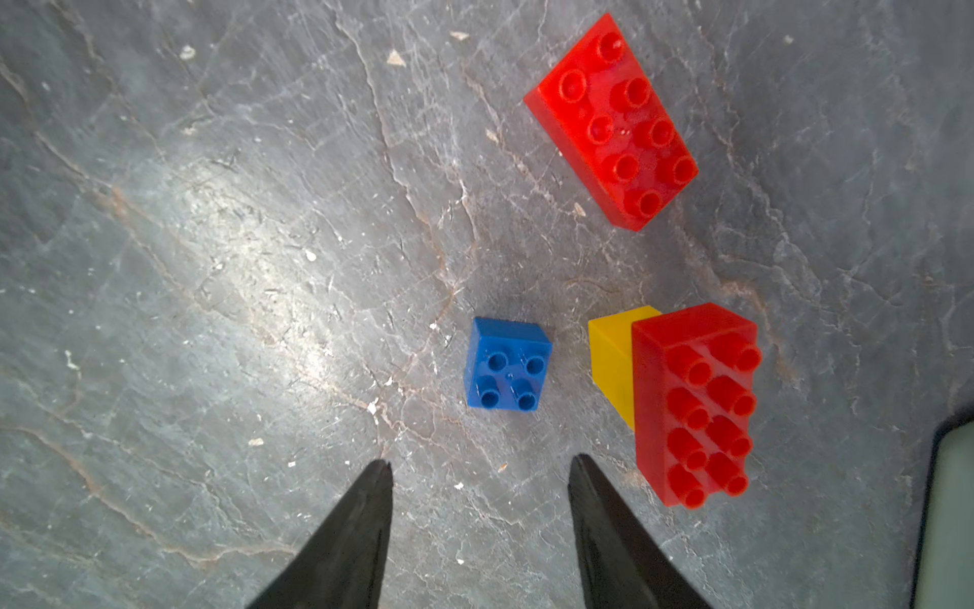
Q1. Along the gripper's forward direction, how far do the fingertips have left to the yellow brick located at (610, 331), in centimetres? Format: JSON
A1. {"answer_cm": 6.6}

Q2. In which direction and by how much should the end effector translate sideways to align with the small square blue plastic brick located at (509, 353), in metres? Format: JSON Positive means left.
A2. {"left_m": -0.011}

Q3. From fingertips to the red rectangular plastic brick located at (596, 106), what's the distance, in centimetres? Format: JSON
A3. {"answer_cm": 12.0}

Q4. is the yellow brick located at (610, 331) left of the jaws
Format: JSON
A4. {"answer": false}

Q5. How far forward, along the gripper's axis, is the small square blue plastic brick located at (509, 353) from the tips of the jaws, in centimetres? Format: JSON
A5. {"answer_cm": 5.4}

